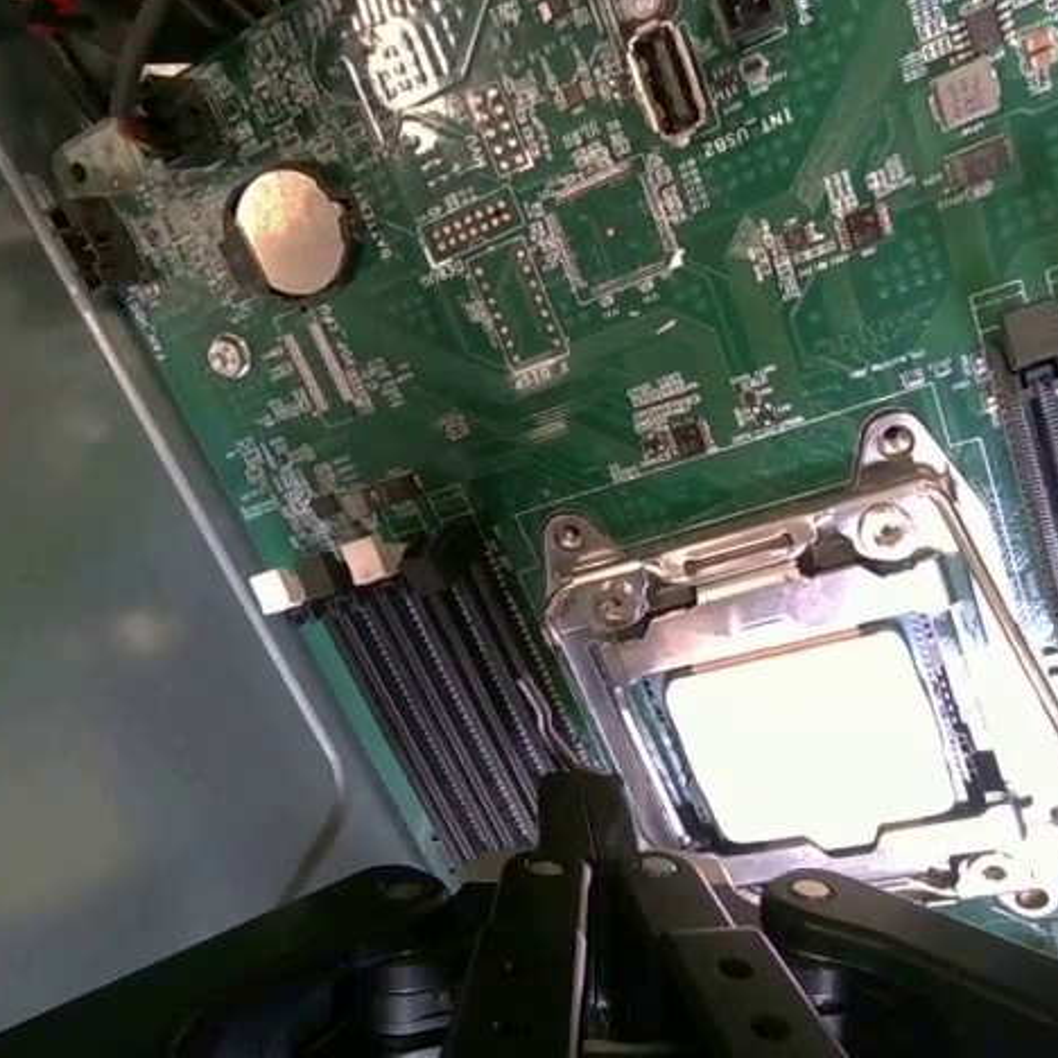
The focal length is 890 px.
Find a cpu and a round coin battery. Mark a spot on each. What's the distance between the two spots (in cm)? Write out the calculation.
Cpu: at (810, 735), depth ~ 15.6 cm
Round coin battery: at (290, 229), depth ~ 14.6 cm
Difference across the image ~ 12.3 cm
Depth difference = 15.6 - 14.6 = 1.0 cm
Distance = sqrt(difference across the image**2 + depth difference**2) = sqrt(12.3**2 + 1.0**2) = 12.3 cm
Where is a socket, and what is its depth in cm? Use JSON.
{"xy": [591, 618], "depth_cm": 16.1}
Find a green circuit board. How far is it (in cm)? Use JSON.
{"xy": [697, 265], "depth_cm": 13.7}
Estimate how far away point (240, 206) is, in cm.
14.7
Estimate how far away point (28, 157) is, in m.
0.155
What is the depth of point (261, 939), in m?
0.087
